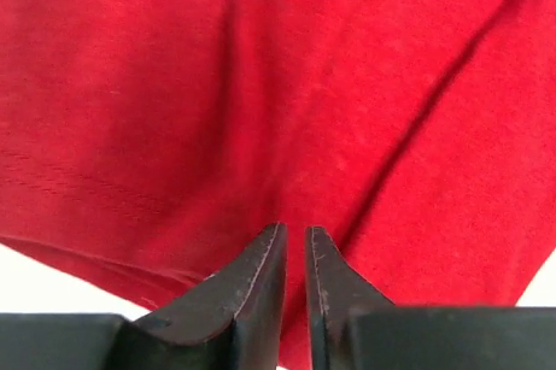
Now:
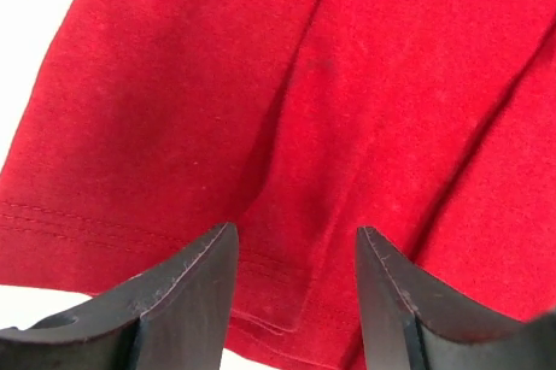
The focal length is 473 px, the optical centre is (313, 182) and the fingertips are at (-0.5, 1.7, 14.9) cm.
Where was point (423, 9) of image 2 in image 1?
out of view
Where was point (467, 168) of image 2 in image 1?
[420, 127]
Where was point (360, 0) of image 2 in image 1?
out of view
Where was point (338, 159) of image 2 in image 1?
[282, 104]
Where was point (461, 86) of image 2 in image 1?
[418, 36]
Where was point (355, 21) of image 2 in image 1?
out of view
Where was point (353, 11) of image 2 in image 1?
out of view
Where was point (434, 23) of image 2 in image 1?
out of view
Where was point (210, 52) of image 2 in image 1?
out of view
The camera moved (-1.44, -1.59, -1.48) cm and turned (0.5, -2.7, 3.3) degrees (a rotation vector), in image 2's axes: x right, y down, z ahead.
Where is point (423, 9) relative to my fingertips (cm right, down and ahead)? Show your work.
Match in image 1: out of view, so can't triangulate
Depth: about 16.9 cm
Right of the camera = (x - centre x) * depth / focal length = (423 - 313) * 16.9 / 473 = 3.9 cm
Down from the camera = (y - centre y) * depth / focal length = (9 - 182) * 16.9 / 473 = -6.2 cm
From the fingertips = (right, down, depth) - fingertips = (3.9, -6.2, 16.9) - (-0.5, 1.7, 14.9) = (4.4, -7.9, 2.0) cm
Is that point where the fingertips would close? no
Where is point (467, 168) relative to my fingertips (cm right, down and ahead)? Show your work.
Match in image 1: (420, 127)
Lens distortion: small
With the camera's turn undone = (420, 127) rotated by (-0.5, 2.7, -3.3) degrees = (440, 124)
Shift in y = 124 - 168 = -44 px
Pixels from centre = 124 - 182 = -58 px
Depth = (focal length * move down - pixels from centre * move ahead) / shift = (473 * (-1.59) - (-58) * (-1.48)) / (-44) = (-752.07 - 85.84) / (-44) = -837.91 / (-44) = 19.0 cm
Right of the camera = (x - centre x) * depth / focal length = (467 - 313) * 19.0 / 473 = 6.2 cm
Down from the camera = (y - centre y) * depth / focal length = (168 - 182) * 19.0 / 473 = -0.6 cm
From the fingertips = (right, down, depth) - fingertips = (6.2, -0.6, 19.0) - (-0.5, 1.7, 14.9) = (6.7, -2.3, 4.1) cm
Is that point where the fingertips would close? no
